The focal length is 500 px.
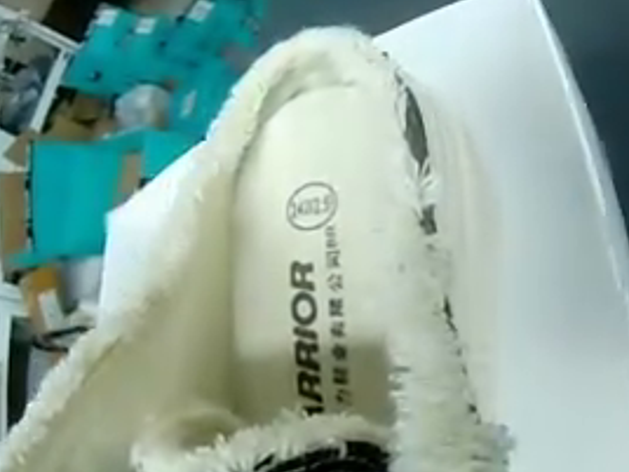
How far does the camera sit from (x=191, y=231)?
0.389 feet

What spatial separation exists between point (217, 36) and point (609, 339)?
2107 mm

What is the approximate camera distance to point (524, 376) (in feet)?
0.390

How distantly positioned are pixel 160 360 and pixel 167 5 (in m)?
3.247

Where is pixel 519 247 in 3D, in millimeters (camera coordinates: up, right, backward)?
(-2, 57, -132)

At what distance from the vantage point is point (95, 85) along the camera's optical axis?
1983mm

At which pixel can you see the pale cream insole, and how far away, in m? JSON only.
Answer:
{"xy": [320, 271], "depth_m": 0.115}

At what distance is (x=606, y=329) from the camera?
0.108 meters

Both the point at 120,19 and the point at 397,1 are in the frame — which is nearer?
the point at 397,1

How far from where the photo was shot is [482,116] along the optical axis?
0.507ft

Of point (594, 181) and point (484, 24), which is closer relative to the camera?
point (594, 181)

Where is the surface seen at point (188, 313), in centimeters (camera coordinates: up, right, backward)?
(-1.6, -3.0, -11.2)

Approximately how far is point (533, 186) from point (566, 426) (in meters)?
0.069

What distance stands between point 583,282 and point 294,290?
0.245ft

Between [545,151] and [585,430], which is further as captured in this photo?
[545,151]

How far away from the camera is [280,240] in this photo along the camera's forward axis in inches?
4.70

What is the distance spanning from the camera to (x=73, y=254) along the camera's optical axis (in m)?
1.469

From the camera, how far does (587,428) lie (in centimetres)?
10.3
